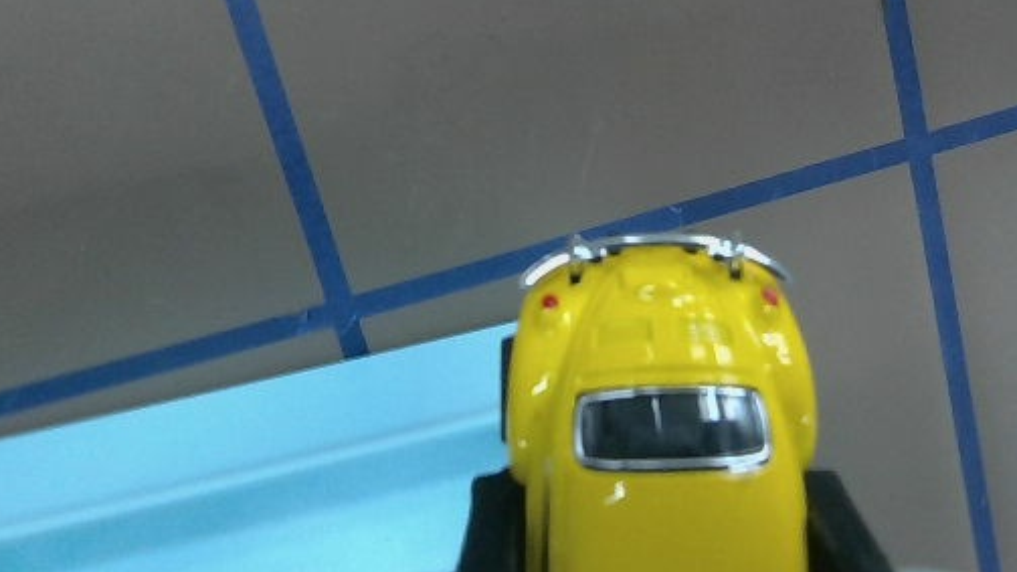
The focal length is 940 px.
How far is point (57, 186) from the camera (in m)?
0.34
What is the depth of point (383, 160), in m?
0.35
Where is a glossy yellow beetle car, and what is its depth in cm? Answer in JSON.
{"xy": [660, 399], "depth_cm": 12.5}
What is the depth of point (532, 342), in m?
0.14
